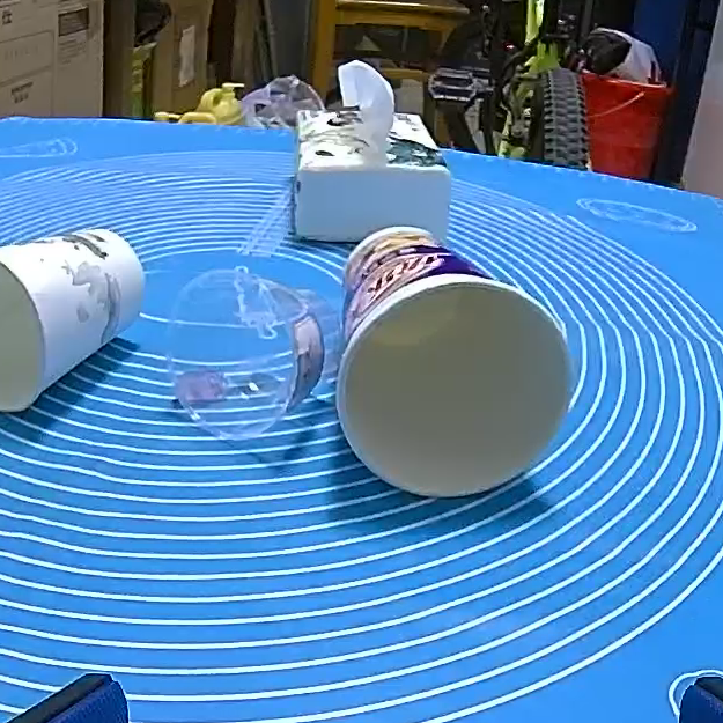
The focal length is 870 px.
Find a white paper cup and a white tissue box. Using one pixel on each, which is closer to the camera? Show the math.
White paper cup: pixel (16, 310), depth ~ 30.2 cm
White tissue box: pixel (351, 191), depth ~ 48.0 cm
Compare the depths: 30.2 < 48.0
Answer: white paper cup
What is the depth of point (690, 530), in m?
0.315
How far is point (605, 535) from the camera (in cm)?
30.8
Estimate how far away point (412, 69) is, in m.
2.155
